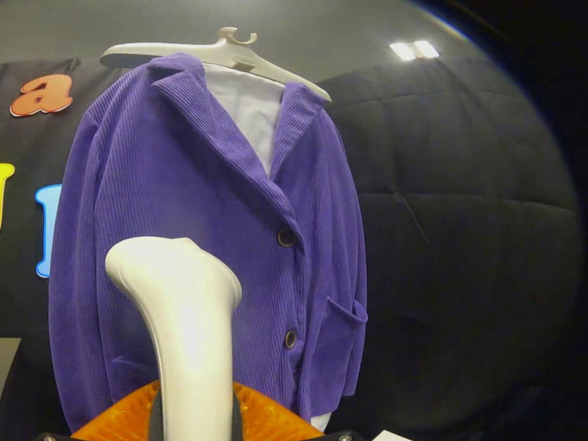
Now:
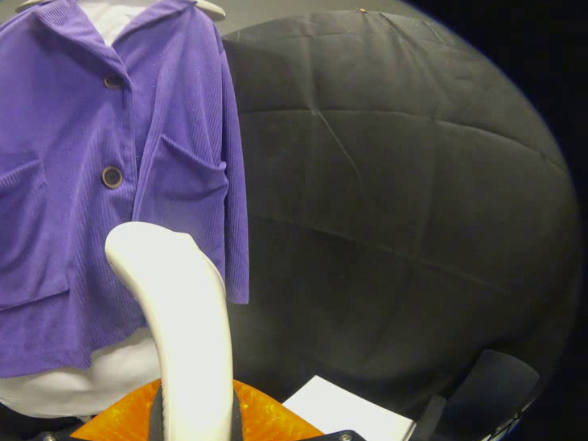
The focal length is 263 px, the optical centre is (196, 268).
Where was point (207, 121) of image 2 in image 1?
[349, 263]
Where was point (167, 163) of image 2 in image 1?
[330, 318]
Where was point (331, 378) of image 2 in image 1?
[396, 431]
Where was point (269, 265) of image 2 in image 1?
hidden
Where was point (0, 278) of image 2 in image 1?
hidden
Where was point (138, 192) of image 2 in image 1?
[309, 346]
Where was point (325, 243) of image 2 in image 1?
[406, 324]
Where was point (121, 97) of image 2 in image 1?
[294, 256]
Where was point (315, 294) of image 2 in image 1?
[394, 368]
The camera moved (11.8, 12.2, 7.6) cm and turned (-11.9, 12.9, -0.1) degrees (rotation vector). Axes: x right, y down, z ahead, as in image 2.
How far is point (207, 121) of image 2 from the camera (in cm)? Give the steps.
Match in image 1: (349, 263)
Lens distortion: too large to triangulate
Estimated depth ~ 26.6 cm
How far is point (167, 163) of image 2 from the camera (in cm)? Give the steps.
Match in image 1: (330, 318)
Lens distortion: too large to triangulate
Estimated depth ~ 23.7 cm
